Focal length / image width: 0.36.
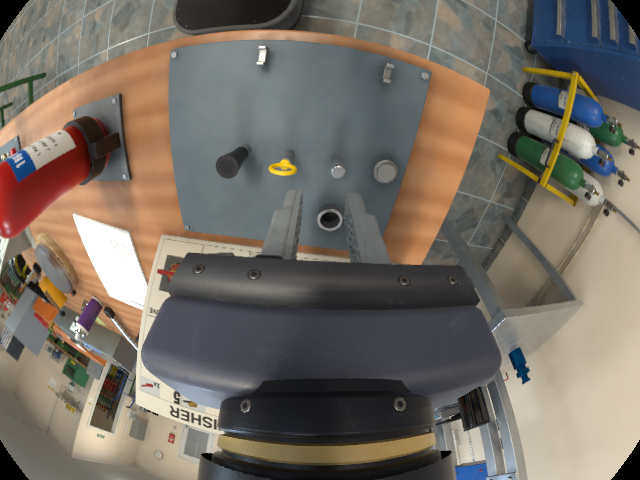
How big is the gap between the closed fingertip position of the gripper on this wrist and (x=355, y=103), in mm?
140

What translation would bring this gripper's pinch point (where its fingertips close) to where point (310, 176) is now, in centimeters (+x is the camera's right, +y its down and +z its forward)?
(-1.4, -5.2, 11.0)

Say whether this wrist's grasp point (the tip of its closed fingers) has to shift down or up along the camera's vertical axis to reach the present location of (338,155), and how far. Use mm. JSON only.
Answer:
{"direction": "up", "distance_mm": 73}

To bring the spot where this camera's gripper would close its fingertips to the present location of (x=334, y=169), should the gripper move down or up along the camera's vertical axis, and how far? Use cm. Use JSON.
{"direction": "up", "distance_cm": 4.5}

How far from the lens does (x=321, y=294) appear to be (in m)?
0.067

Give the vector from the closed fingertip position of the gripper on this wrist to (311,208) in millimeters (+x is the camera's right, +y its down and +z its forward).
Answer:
(-14, -15, 137)

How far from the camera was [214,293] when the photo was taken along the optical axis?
0.064 meters

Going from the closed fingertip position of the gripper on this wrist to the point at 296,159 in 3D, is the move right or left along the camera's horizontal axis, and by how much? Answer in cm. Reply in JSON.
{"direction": "left", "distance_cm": 3.1}

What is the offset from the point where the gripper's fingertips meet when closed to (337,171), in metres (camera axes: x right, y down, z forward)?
(0.015, -0.043, 0.062)

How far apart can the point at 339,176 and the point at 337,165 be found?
1.2 centimetres

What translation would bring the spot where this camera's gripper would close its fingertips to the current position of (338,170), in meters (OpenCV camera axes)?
(0.016, -0.044, 0.061)

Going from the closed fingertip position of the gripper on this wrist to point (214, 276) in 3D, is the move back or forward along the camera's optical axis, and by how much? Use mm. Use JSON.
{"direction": "back", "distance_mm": 92}

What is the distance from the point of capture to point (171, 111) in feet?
0.689

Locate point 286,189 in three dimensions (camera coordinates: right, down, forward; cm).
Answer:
(-4.3, -6.4, 28.2)

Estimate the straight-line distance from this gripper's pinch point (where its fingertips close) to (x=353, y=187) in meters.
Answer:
0.131

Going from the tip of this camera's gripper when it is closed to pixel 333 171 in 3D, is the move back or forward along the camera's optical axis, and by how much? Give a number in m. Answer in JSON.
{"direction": "forward", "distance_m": 0.062}

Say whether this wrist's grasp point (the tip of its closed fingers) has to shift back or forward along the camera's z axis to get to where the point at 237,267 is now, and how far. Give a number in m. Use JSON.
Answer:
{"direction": "back", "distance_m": 0.088}

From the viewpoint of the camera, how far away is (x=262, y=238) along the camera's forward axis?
1.080 feet
